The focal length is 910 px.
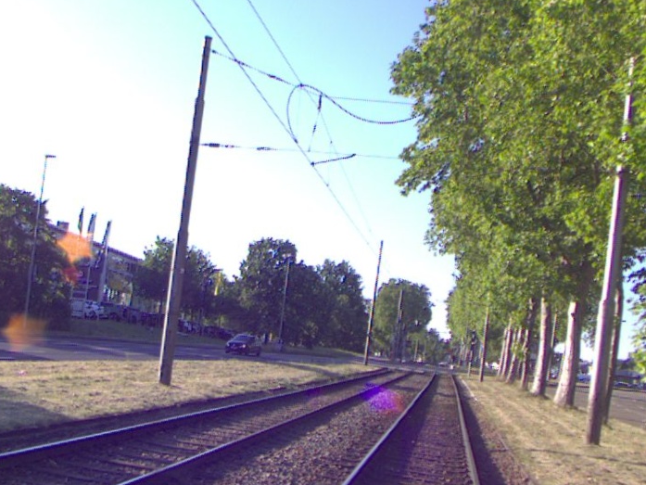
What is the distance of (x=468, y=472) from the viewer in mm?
14873

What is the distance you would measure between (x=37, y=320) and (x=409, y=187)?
90.3 feet

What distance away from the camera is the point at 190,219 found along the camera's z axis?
21.9 m

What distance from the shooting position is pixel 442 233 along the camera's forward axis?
3126 inches

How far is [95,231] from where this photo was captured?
6872cm

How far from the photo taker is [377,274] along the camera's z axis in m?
74.3

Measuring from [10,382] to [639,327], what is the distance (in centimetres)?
1253

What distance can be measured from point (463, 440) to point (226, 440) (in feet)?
23.3

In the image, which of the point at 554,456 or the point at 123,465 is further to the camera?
the point at 554,456

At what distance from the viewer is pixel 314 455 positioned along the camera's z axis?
46.7ft

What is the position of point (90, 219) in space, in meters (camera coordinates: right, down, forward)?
(-17.43, -1.74, 67.32)

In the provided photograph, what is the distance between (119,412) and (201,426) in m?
1.70

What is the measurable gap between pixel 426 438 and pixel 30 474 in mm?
12511

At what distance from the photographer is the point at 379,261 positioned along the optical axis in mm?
74341

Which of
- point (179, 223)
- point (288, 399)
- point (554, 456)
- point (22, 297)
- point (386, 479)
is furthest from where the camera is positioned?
point (22, 297)

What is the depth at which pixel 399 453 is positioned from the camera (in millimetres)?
16525

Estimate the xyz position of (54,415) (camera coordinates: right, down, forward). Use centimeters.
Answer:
(-406, 251, 1328)

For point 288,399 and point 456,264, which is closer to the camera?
point 288,399

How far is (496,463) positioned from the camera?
16.6m

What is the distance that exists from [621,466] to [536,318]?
42.6 meters

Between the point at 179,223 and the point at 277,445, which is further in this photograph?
the point at 179,223

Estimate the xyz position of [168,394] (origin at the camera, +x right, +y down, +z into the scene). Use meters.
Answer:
(-3.41, 3.22, 19.73)

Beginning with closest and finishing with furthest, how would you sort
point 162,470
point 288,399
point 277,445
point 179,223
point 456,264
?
point 162,470 → point 277,445 → point 179,223 → point 288,399 → point 456,264
